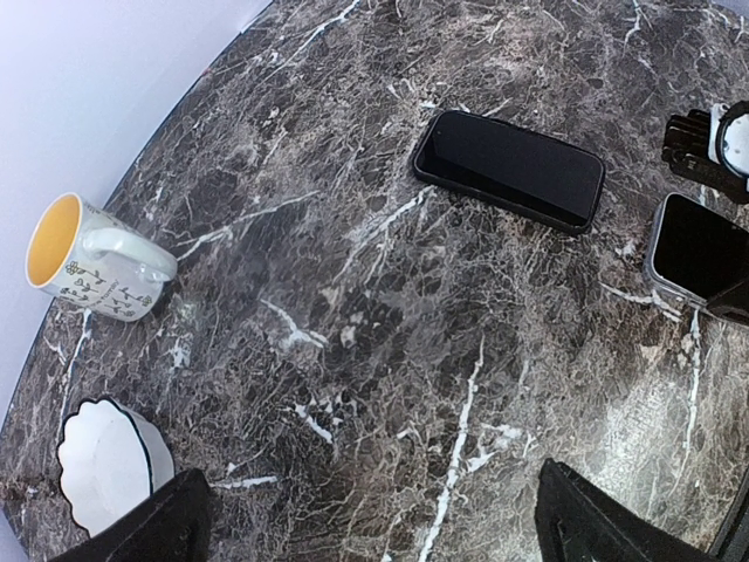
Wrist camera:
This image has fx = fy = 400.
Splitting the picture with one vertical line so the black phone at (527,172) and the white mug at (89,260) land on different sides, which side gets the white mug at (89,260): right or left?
Left.
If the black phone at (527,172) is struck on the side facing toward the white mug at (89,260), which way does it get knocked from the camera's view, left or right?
Right.
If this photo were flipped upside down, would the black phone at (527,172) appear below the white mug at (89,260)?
Yes.
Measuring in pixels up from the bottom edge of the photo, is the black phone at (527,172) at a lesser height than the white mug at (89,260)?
No.
